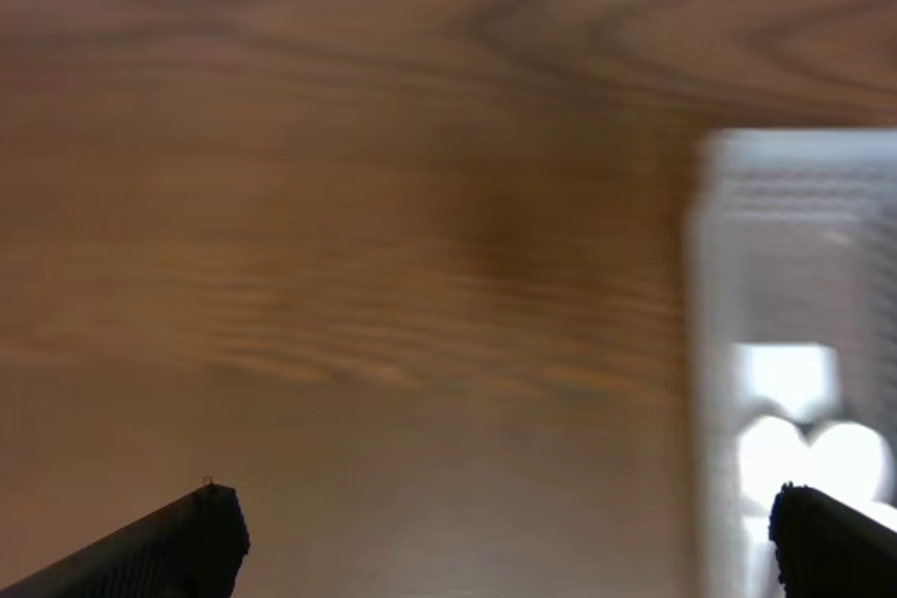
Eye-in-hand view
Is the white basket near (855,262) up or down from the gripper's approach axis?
down
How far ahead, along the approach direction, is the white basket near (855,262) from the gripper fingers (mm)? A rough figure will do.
262 mm
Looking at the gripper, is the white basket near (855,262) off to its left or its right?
right
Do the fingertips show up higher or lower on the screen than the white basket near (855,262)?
lower
